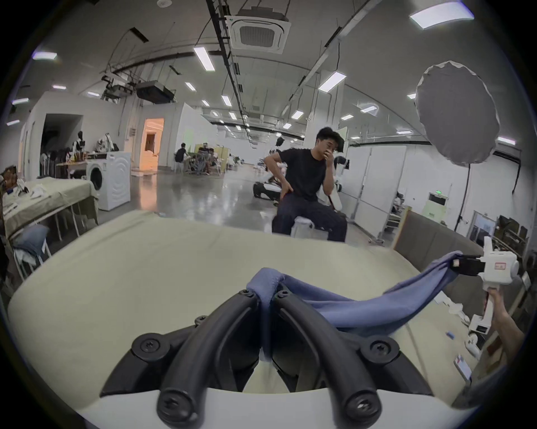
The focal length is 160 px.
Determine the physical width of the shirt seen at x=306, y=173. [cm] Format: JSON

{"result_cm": 35.5}

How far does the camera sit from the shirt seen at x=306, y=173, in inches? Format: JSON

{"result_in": 52.0}

